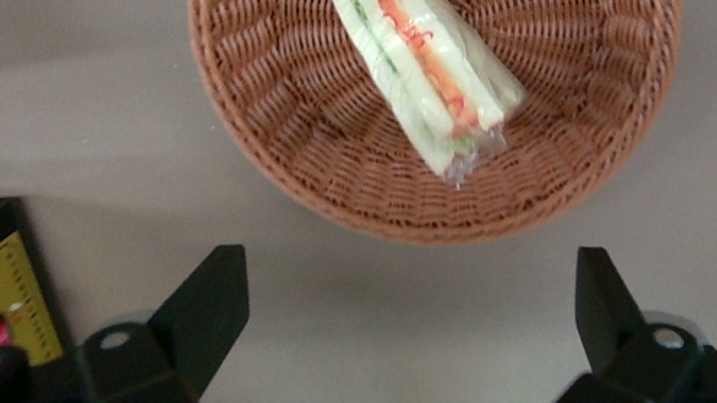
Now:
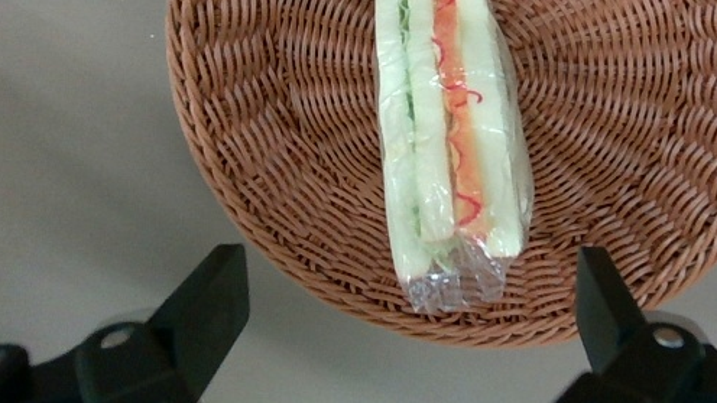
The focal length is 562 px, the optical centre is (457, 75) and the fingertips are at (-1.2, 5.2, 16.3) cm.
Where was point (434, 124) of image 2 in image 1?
[409, 66]
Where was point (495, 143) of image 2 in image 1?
[453, 55]
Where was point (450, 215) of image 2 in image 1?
[446, 115]
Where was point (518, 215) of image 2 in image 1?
[494, 95]
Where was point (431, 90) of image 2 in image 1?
[399, 46]
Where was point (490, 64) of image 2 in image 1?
[427, 8]
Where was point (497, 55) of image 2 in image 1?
[432, 1]
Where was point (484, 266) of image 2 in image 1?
[488, 138]
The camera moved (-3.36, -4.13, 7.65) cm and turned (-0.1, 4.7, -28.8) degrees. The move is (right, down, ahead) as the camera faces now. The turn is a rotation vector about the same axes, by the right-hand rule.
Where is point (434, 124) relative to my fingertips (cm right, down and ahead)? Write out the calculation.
Same point in image 1: (409, 66)
Lens distortion: small
Without the rotation = (409, 66) rotated by (0.1, -4.7, 28.8) degrees = (375, 31)
Parallax in y = 31 - 124 = -93 px
Pixels from centre = 31 - 75 = -44 px
Depth = (focal length * move down - pixels from centre * move ahead) / parallax = (562 * (-4.13) - (-44) * 7.65) / (-93) = (-2321.06 - (-336.6)) / (-93) = -1984.46 / (-93) = 21.3 cm
Right of the camera = (x - centre x) * depth / focal length = (434 - 457) * 21.3 / 562 = -0.9 cm
Down from the camera = (y - centre y) * depth / focal length = (124 - 75) * 21.3 / 562 = 1.9 cm
From the fingertips = (right, down, depth) - fingertips = (-0.9, 1.9, 21.3) - (-1.2, 5.2, 16.3) = (0.3, -3.3, 5.0) cm
Between the fingers? no
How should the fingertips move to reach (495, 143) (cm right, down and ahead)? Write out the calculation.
Same point in image 1: (453, 55)
Lens distortion: small
Without the rotation = (453, 55) rotated by (0.1, -4.7, 28.8) degrees = (419, 43)
Parallax in y = 43 - 143 = -100 px
Pixels from centre = 43 - 75 = -32 px
Depth = (focal length * move down - pixels from centre * move ahead) / parallax = (562 * (-4.13) - (-32) * 7.65) / (-100) = (-2321.06 - (-244.8)) / (-100) = -2076.26 / (-100) = 20.8 cm
Right of the camera = (x - centre x) * depth / focal length = (495 - 457) * 20.8 / 562 = 1.4 cm
Down from the camera = (y - centre y) * depth / focal length = (143 - 75) * 20.8 / 562 = 2.5 cm
From the fingertips = (right, down, depth) - fingertips = (1.4, 2.5, 20.8) - (-1.2, 5.2, 16.3) = (2.6, -2.7, 4.5) cm
Between the fingers? no
